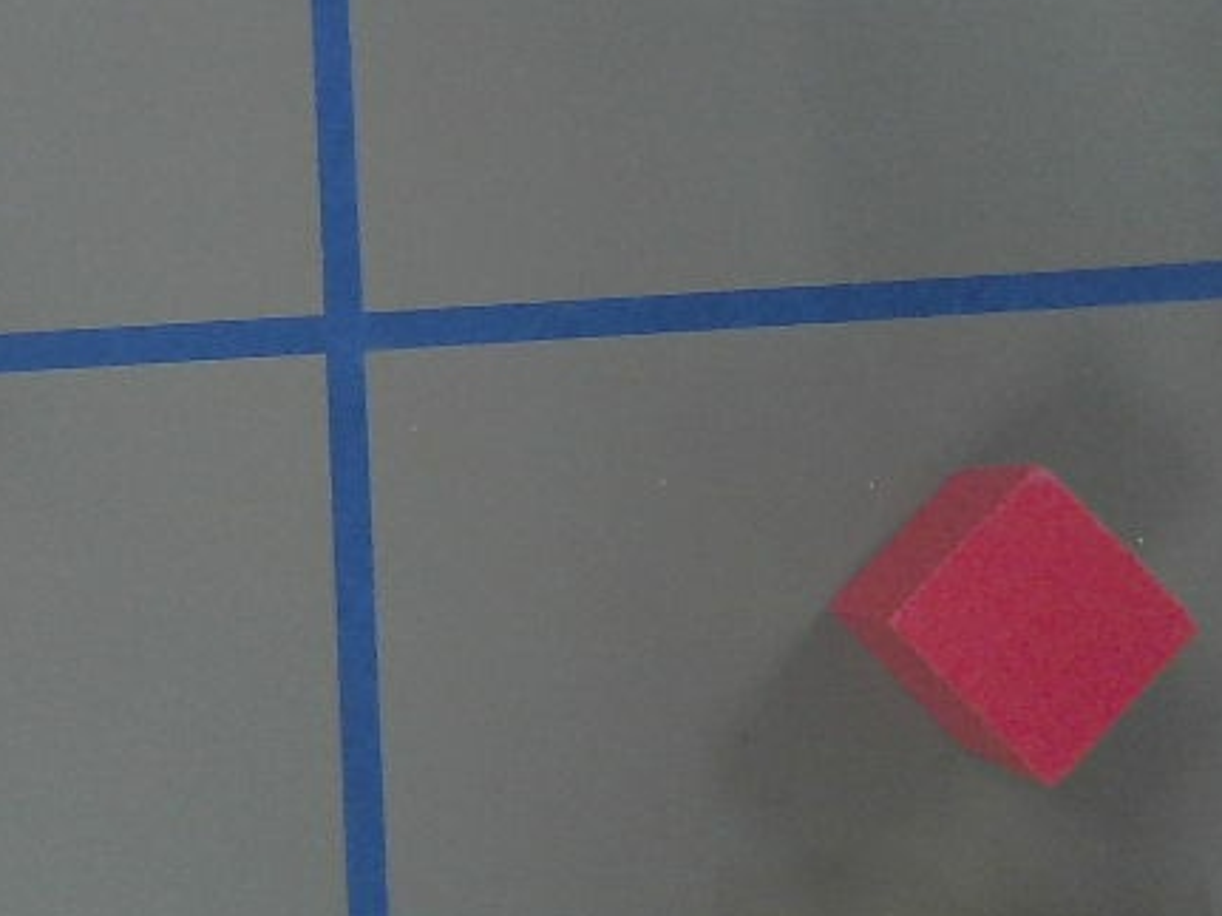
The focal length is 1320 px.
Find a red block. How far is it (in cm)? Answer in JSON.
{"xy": [1010, 611], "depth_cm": 28.7}
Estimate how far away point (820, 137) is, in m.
0.349
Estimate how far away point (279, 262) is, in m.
0.344
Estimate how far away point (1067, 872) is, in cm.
33.1
